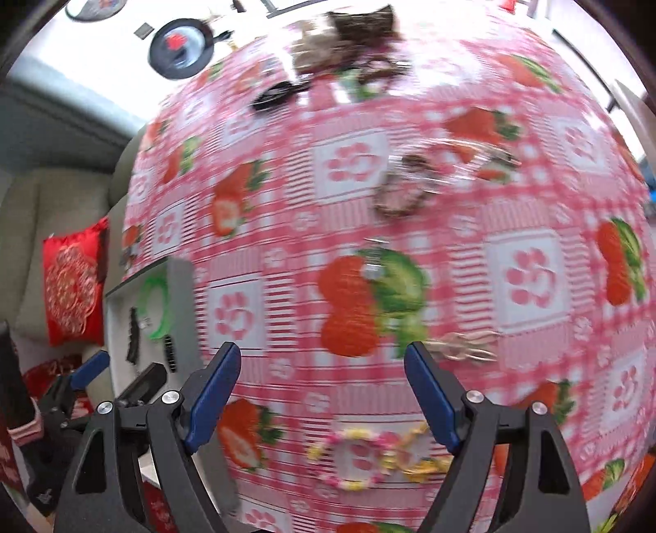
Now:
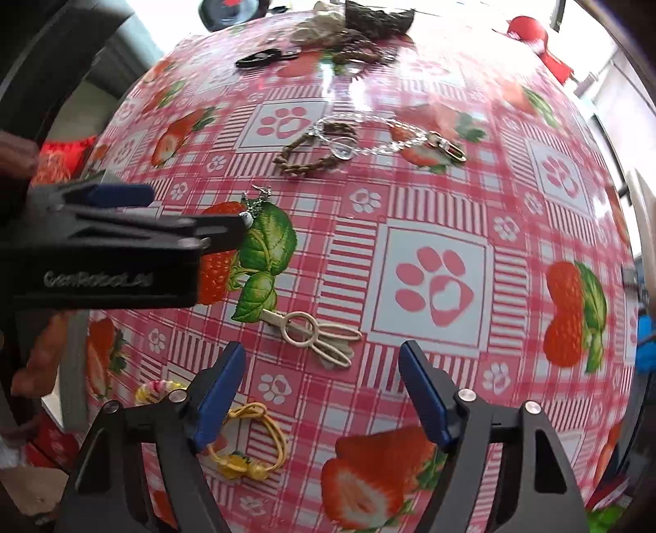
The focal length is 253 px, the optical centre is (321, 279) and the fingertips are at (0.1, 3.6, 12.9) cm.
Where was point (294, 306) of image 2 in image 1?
[441, 331]
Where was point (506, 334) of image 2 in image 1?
[582, 296]
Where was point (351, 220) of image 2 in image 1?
[459, 246]
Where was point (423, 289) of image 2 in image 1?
[525, 284]
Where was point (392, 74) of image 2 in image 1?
[419, 84]
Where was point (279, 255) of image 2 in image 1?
[414, 293]
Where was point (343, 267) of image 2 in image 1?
[467, 287]
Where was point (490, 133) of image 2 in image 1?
[523, 125]
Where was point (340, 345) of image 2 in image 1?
[485, 347]
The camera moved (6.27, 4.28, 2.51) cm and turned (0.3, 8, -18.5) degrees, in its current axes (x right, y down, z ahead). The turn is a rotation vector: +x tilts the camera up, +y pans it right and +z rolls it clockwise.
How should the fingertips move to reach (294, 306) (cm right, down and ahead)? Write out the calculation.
Match in image 1: (441, 331)
Lens distortion: too large to triangulate
Depth by eye ≈ 14.4 cm
Right of the camera = (x - centre x) * depth / focal length = (294 - 321) * 14.4 / 253 = -1.5 cm
Down from the camera = (y - centre y) * depth / focal length = (306 - 279) * 14.4 / 253 = 1.5 cm
From the fingertips = (right, down, depth) - fingertips = (-1.5, 1.5, 14.4) - (0.1, 3.6, 12.9) = (-1.6, -2.1, 1.5) cm
Between the fingers? no
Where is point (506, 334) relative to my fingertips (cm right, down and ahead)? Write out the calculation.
Match in image 1: (582, 296)
Lens distortion: too large to triangulate
Depth by eye ≈ 11.8 cm
Right of the camera ≈ 11.0 cm
Down from the camera ≈ 3.2 cm
From the fingertips = (right, down, depth) - fingertips = (11.0, 3.2, 11.8) - (0.1, 3.6, 12.9) = (10.9, -0.4, -1.1) cm
Between the fingers? no
